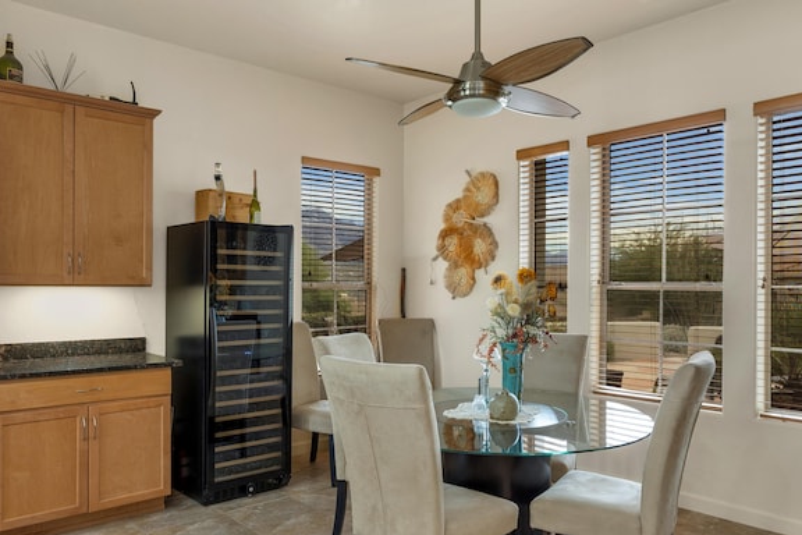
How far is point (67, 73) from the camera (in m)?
3.84
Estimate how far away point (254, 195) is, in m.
4.24
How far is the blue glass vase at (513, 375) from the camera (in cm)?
308.6
